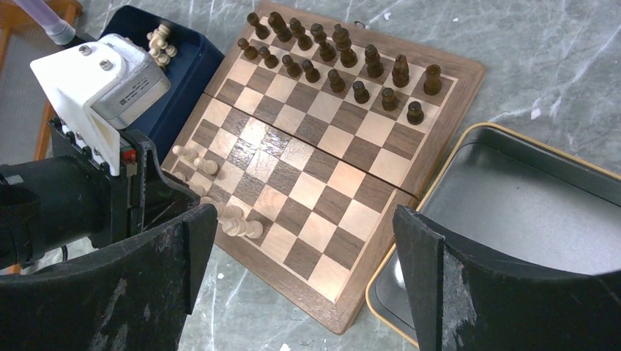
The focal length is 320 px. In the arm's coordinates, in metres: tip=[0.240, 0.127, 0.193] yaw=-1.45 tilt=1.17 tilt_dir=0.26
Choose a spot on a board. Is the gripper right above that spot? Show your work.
Board: pixel (324, 159)
Where the gripper would land: (364, 238)
Gap right in the image ≈ -0.038 m
Gap up in the image ≈ 0.081 m
Image right, in the arm's axes = (cos(yaw), sin(yaw)) = (cos(-1.45), sin(-1.45)) = (0.121, -0.993)
Image up, in the arm's axes = (-sin(yaw), cos(yaw)) = (0.993, 0.121)
Move = gap right * image right + gap up * image up = -0.038 * (0.121, -0.993) + 0.081 * (0.993, 0.121) = (0.076, 0.048) m
Target = tip + move = (0.240, 0.127) + (0.076, 0.048) = (0.316, 0.175) m
Length of the move = sqrt(0.076^2 + 0.048^2) = 0.090 m
Lined up (within 0.02 m)? 0.090 >= 0.02, so no
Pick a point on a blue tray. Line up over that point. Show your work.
Blue tray: pixel (192, 66)
Where the gripper would land: (364, 238)
Gap right in the image ≈ -0.193 m
Gap up in the image ≈ 0.205 m
Image right, in the arm's axes = (cos(yaw), sin(yaw)) = (cos(-1.45), sin(-1.45)) = (0.121, -0.993)
Image up, in the arm's axes = (-sin(yaw), cos(yaw)) = (0.993, 0.121)
Move = gap right * image right + gap up * image up = -0.193 * (0.121, -0.993) + 0.205 * (0.993, 0.121) = (0.180, 0.216) m
Target = tip + move = (0.240, 0.127) + (0.180, 0.216) = (0.420, 0.343) m
Length of the move = sqrt(0.180^2 + 0.216^2) = 0.281 m
Lined up already (within 0.02 m)? 0.281 >= 0.02, so no
